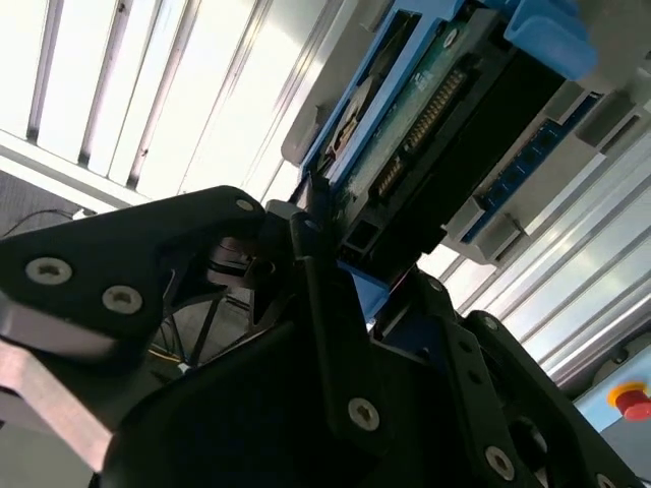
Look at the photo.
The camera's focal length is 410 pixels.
The segment joining the surface at (619,186) and the surface at (200,193) has a length of 13.7 inches.
The photo places the surface at (336,329) at a depth of 3.1 inches.
Between the surface at (619,186) and the surface at (200,193), the lens is nearest to the surface at (200,193).
The Euclidean distance from the surface at (493,36) to the surface at (489,445) measures 3.3 inches.
Seen from the camera, the surface at (518,310) lies at a depth of 15.5 inches.
The camera sees the surface at (493,36) at a depth of 3.5 inches.
The depth of the surface at (402,95) is 4.8 inches.
The distance of the surface at (518,310) from the surface at (336,329) is about 14.6 inches.
